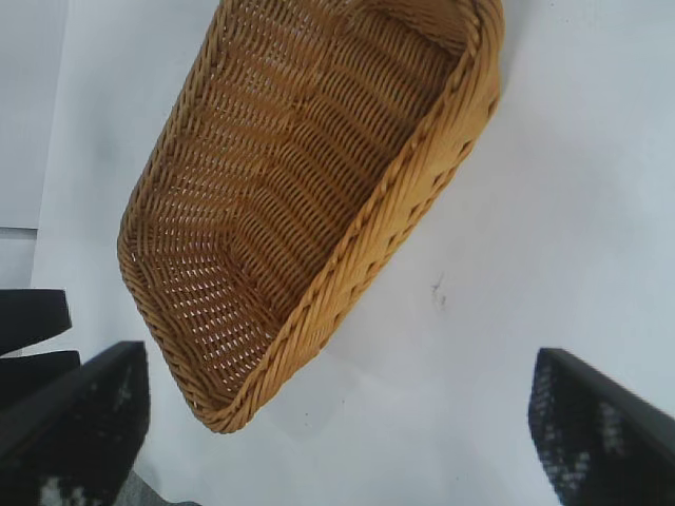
nearest pick (pixel (272, 410), pixel (466, 295)): pixel (466, 295)
nearest pick (pixel (297, 471), pixel (43, 247)): pixel (297, 471)
further back: pixel (591, 161) or pixel (338, 144): pixel (338, 144)
range to pixel (94, 96) (inches): 23.5
real distance pixel (466, 295) to pixel (272, 410) (inches): 7.0
